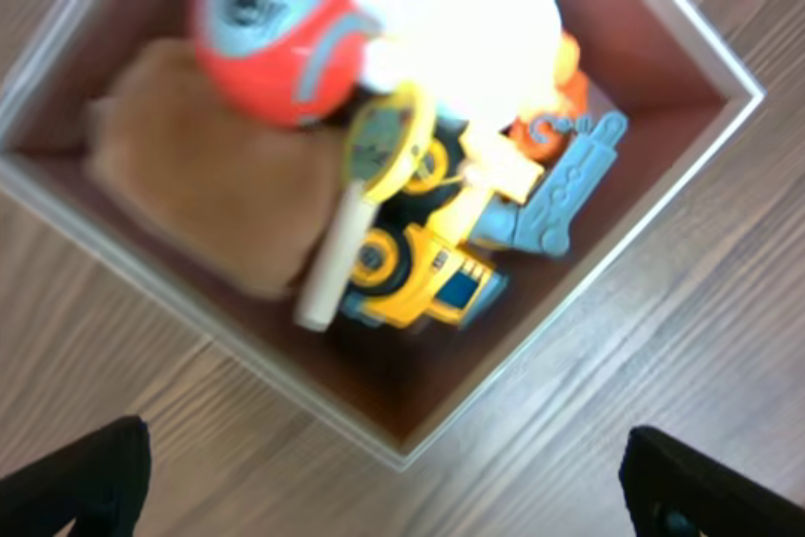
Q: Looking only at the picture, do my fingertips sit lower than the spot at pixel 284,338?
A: yes
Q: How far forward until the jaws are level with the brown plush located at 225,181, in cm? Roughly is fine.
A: 10 centimeters
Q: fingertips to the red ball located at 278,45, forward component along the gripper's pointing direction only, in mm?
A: 97 millimeters
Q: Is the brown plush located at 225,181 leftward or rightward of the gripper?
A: left
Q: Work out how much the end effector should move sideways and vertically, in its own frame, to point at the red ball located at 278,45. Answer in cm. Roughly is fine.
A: left 3 centimeters / up 7 centimeters
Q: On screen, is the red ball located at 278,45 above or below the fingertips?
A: above
